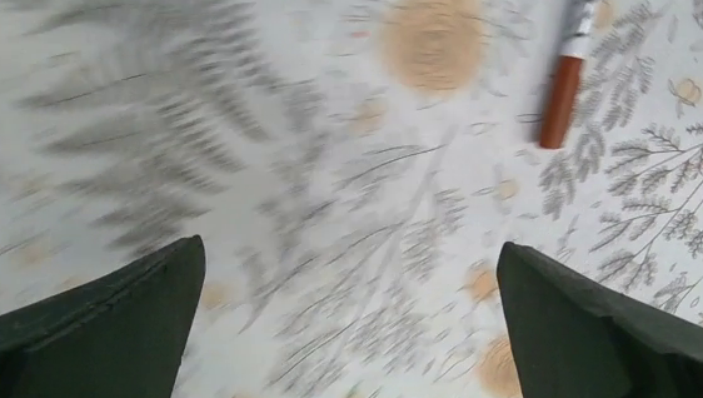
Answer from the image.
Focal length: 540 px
> Give me the depth of the spot at (x=499, y=229). Use mm.
about 263 mm
> Measure the spot at (x=633, y=252) to the spot at (x=323, y=192), straight line. Use mm.
about 165 mm
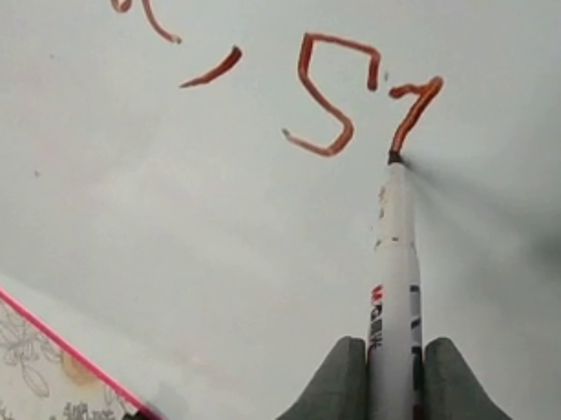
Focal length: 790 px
> Give me the depth of the spot at (x=172, y=35). Use mm.
about 212 mm
> Measure the spot at (x=167, y=344) to the spot at (x=229, y=115), straight line. Use mm.
about 135 mm
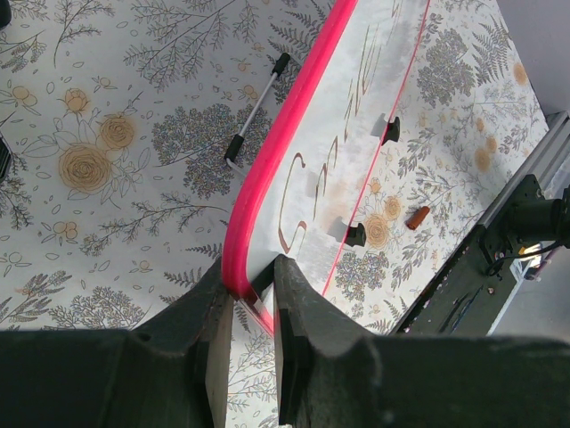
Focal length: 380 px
> Give me the depth of the spot at (x=189, y=69). Use mm.
about 359 mm
> Measure the spot at (x=74, y=308) to the spot at (x=264, y=390), straight line. Use mm.
about 193 mm
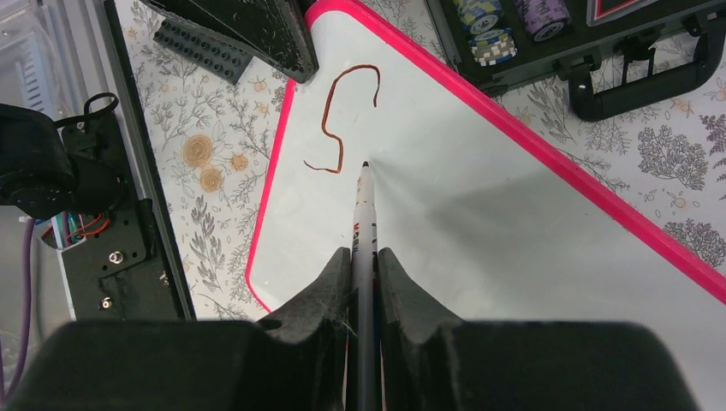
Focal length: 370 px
> Give me the depth of the spot at (x=354, y=245). Use mm.
about 145 mm
> Measure the spot at (x=631, y=276) to the spot at (x=64, y=104), straight line. Use mm.
about 613 mm
